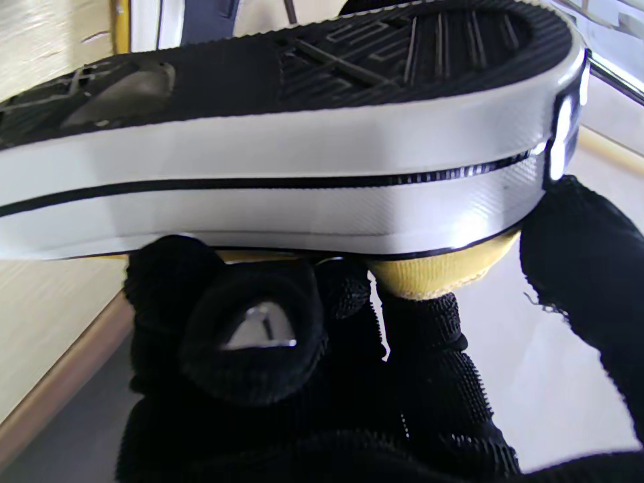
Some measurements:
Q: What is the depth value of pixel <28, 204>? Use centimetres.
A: The camera is 8.7 centimetres from pixel <28, 204>.
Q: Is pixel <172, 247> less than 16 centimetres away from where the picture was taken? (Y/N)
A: Y
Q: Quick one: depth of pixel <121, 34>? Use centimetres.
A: Maybe 25.2 centimetres.
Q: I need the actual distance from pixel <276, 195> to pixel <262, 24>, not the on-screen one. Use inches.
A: roughly 18.3 inches
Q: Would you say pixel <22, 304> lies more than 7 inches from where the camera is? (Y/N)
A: Y
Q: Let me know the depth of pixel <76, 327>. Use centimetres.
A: Somewhere near 42.3 centimetres.
